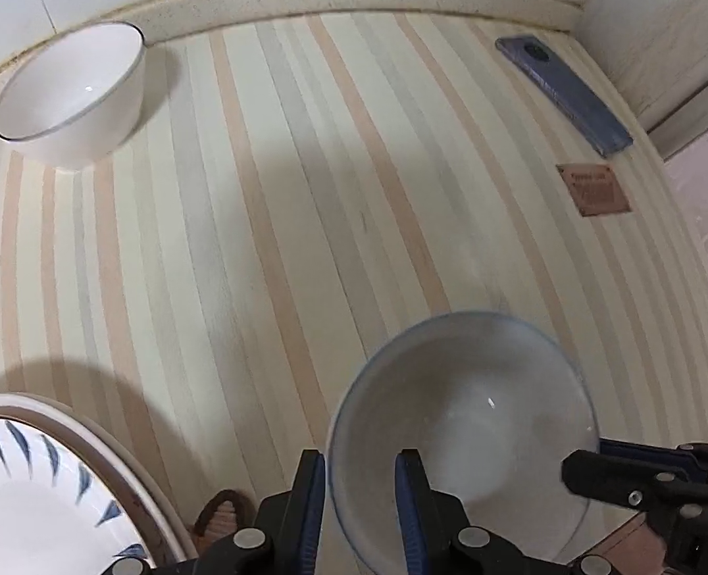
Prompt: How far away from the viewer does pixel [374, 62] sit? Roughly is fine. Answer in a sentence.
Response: Pixel [374, 62] lies at roughly 29 cm from the camera.

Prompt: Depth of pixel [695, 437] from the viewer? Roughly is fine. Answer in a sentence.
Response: The distance between the lens and pixel [695, 437] is 24 cm.

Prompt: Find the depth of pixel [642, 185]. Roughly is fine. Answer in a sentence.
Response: Pixel [642, 185] lies at roughly 31 cm from the camera.

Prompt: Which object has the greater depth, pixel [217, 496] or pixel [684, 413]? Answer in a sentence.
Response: Depth comparison of pixel [217, 496] and pixel [684, 413]: the farther is pixel [684, 413].

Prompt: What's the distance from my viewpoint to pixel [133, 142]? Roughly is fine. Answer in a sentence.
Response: Pixel [133, 142] has a depth from the camera of 24 cm.

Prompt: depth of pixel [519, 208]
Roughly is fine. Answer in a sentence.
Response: The distance between the lens and pixel [519, 208] is 26 cm.

